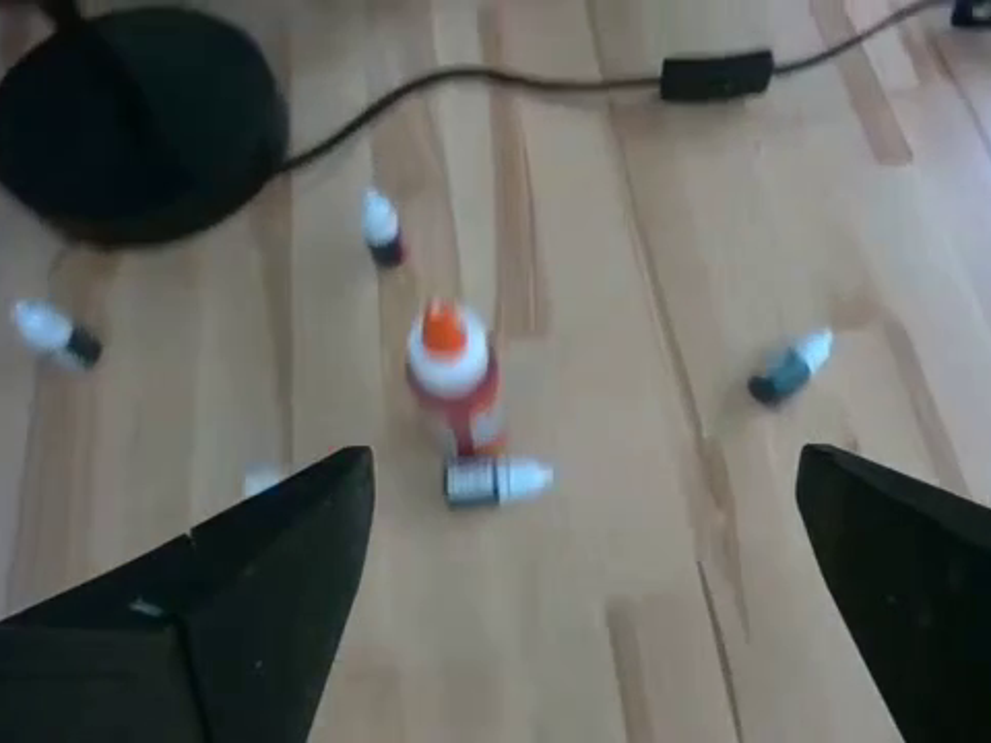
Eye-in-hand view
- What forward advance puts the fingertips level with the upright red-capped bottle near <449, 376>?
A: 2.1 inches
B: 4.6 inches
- B
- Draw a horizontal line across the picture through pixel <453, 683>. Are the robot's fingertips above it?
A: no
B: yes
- B
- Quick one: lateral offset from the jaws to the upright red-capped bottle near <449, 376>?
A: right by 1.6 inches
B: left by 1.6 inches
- B
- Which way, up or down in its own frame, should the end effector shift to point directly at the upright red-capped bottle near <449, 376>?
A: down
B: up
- A
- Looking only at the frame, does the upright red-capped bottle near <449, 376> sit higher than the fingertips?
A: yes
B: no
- A
